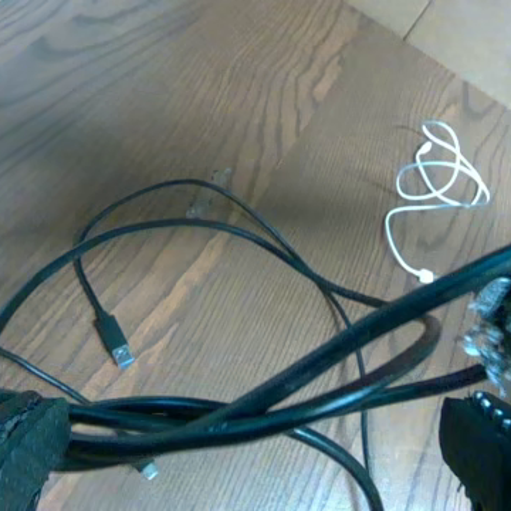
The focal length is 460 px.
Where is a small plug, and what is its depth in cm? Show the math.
Pixel: (107, 327)
Opposite edges: (102, 316), (127, 366)
Size in pixels = √((127 - 102)² + (366 - 316)²) = 56 px
Actual size ≈ 4.3 cm
Distance from the camera = focal length × actual size / size in pixels = 460 × 4.3 / 56 = 35.3 cm
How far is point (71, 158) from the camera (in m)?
0.425
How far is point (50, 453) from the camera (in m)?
0.094
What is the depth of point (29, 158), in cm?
41.0
